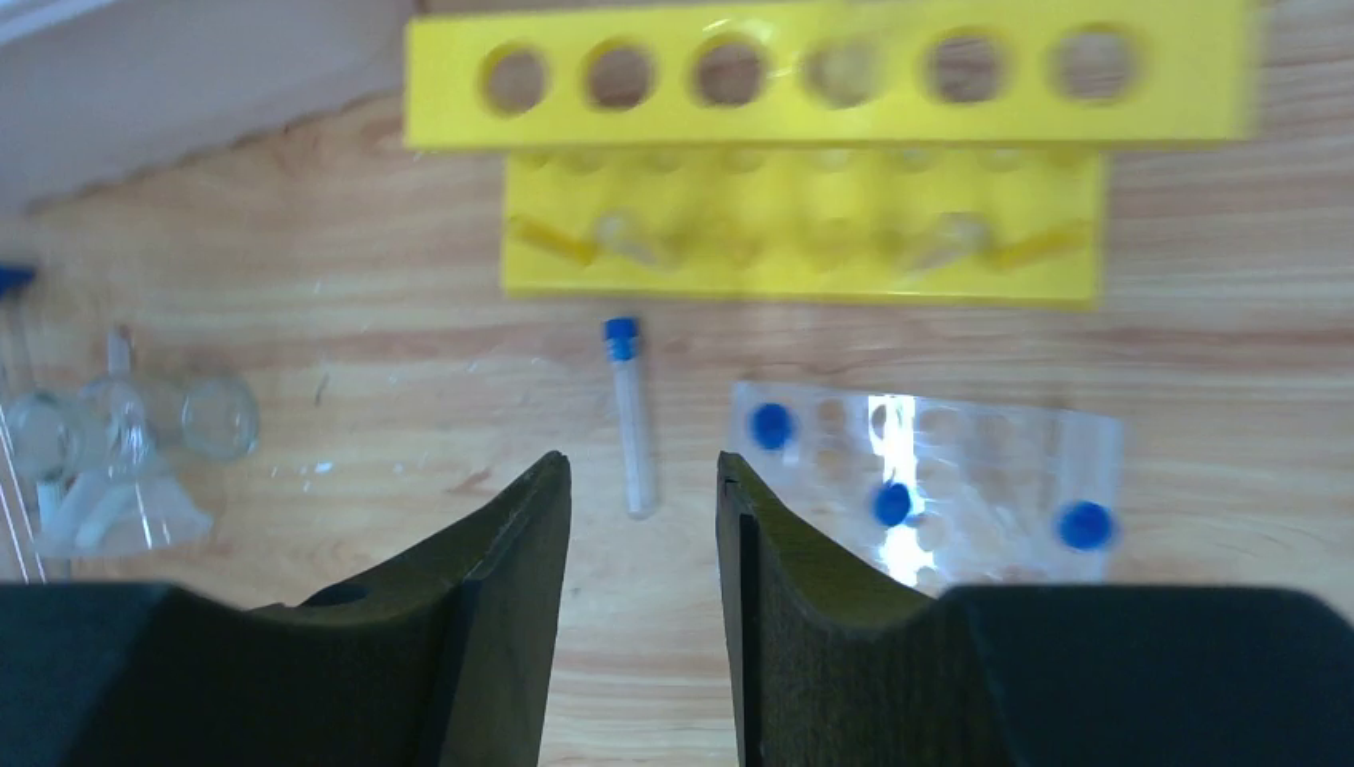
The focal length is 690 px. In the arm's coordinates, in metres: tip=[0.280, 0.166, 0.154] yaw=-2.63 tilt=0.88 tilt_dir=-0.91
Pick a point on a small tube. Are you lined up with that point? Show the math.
Small tube: pixel (618, 328)
Spot straight below the gripper: (716, 426)
Gap right in the picture ≈ -0.039 m
Gap up in the picture ≈ 0.040 m
Picture right, in the arm's axes = (cos(yaw), sin(yaw)) = (cos(-2.63), sin(-2.63)) = (-0.872, -0.490)
Picture up, in the arm's axes = (-sin(yaw), cos(yaw)) = (0.490, -0.872)
Move = gap right · picture right + gap up · picture up = -0.039 · (-0.872, -0.490) + 0.040 · (0.490, -0.872) = (0.054, -0.016) m
Goal = tip + move = (0.280, 0.166) + (0.054, -0.016) = (0.334, 0.150) m
Distance to move = √(0.054² + (-0.016)²) = 0.056 m
Lined up (within 0.02 m)? 0.056 ≥ 0.02, so no
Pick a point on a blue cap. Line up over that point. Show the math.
Blue cap: pixel (1083, 523)
Spot straight below the gripper: (716, 426)
Gap right in the picture ≈ 0.141 m
Gap up in the picture ≈ -0.035 m
Picture right, in the arm's axes = (cos(yaw), sin(yaw)) = (cos(-2.63), sin(-2.63)) = (-0.872, -0.490)
Picture up, in the arm's axes = (-sin(yaw), cos(yaw)) = (0.490, -0.872)
Move = gap right · picture right + gap up · picture up = 0.141 · (-0.872, -0.490) + (-0.035) · (0.490, -0.872) = (-0.140, -0.039) m
Goal = tip + move = (0.280, 0.166) + (-0.140, -0.039) = (0.140, 0.127) m
Distance to move = √((-0.140)² + (-0.039)²) = 0.145 m
Lined up before moving (within 0.02 m)? 0.145 ≥ 0.02, so no
